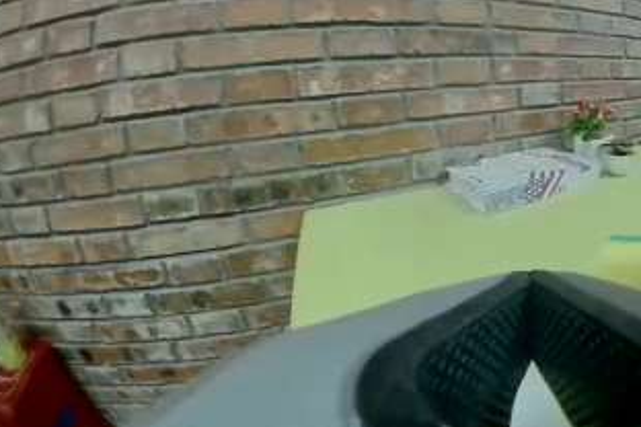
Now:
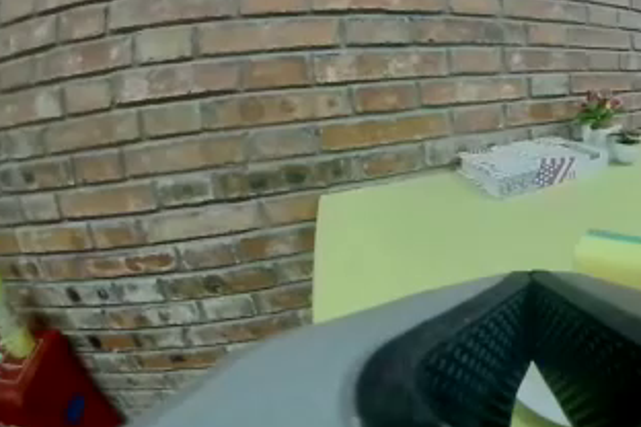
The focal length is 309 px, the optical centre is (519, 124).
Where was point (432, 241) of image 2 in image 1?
[415, 260]
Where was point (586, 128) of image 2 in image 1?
[577, 139]
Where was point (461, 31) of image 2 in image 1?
[448, 42]
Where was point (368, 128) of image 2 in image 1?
[353, 142]
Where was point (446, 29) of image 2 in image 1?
[433, 40]
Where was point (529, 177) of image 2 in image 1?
[516, 192]
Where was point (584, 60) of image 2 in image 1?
[576, 69]
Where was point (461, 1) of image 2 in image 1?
[448, 10]
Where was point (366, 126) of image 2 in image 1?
[351, 140]
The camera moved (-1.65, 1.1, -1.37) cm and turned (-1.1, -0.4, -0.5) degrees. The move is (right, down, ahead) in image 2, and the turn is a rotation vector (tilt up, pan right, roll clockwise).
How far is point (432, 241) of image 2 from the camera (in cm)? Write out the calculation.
Match in image 1: (415, 260)
Lens distortion: too large to triangulate
Estimated depth ≈ 35.5 cm
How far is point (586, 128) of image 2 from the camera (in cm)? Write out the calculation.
Match in image 1: (577, 139)
Lens distortion: small
With the camera's turn undone = (577, 139) rotated by (1.1, 0.4, 0.5) degrees = (579, 134)
Shift in x = 579 - 586 = -7 px, too small to triangulate
Estimated depth ≈ 66.6 cm
